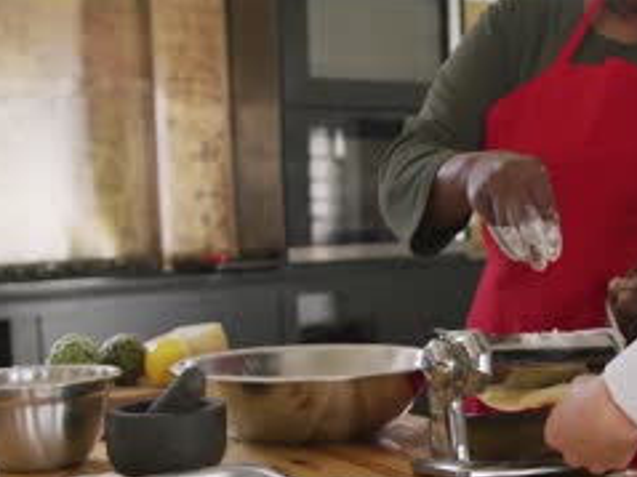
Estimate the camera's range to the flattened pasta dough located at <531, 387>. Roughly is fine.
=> Roughly 226 cm.
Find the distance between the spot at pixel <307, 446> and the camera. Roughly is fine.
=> Close to 251 cm.
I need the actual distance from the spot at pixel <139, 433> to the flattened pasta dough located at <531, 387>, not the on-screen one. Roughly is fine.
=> Best guess: 47 cm.
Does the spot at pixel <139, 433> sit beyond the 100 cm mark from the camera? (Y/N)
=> Y
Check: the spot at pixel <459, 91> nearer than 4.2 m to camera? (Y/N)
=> Y
